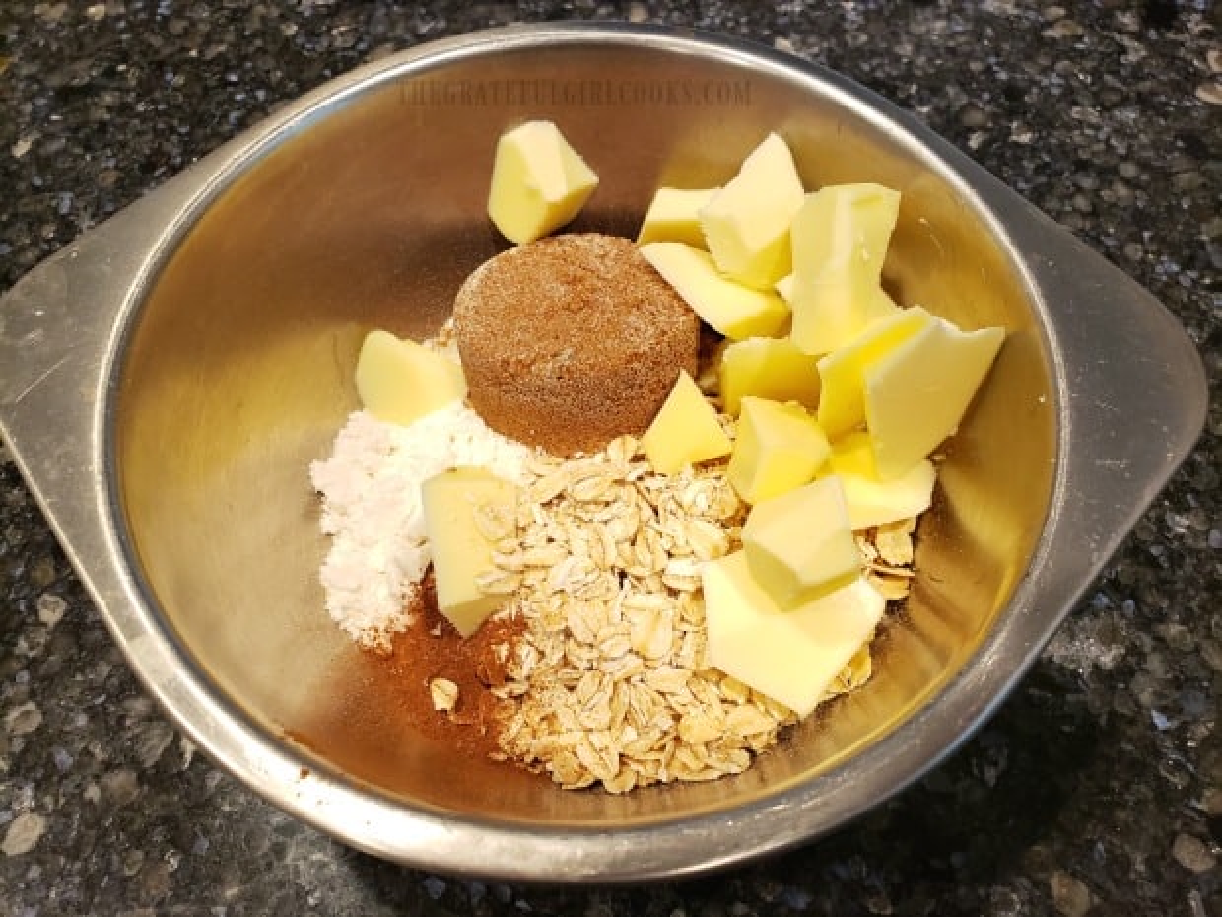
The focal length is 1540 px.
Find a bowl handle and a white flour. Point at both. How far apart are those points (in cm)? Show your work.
Bowl handle: at (1106, 401), depth ≈ 34.8 cm
White flour: at (393, 509), depth ≈ 40.8 cm
Offset across the image ≈ 17.2 cm
Depth offset = 40.8 - 34.8 = 6.0 cm
Distance = sqrt(offset across the image^2 + depth offset^2) = sqrt(17.2^2 + 6.0^2) = 18.2 cm
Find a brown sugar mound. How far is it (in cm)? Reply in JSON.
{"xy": [572, 342], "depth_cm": 40.8}
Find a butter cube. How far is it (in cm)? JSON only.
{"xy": [783, 634], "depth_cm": 36.1}
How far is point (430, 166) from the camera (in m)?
0.437
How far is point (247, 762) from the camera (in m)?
0.316
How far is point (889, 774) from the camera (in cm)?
31.1
